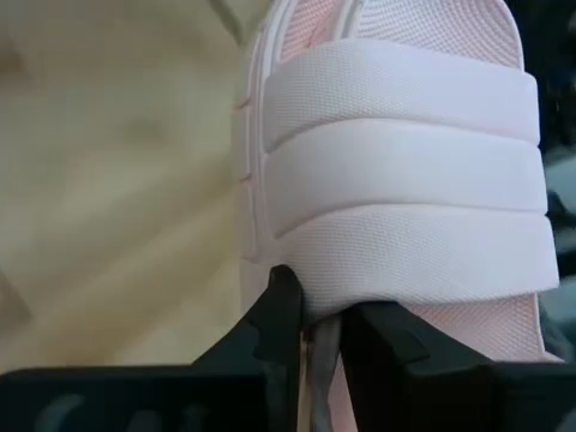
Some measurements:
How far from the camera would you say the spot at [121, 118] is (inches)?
11.3in
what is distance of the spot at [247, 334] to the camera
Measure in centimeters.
6.8cm
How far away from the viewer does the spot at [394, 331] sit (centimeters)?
6.9cm
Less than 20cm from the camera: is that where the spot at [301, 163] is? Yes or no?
yes
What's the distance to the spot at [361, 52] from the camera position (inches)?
4.3in
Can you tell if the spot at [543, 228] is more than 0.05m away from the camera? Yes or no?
yes
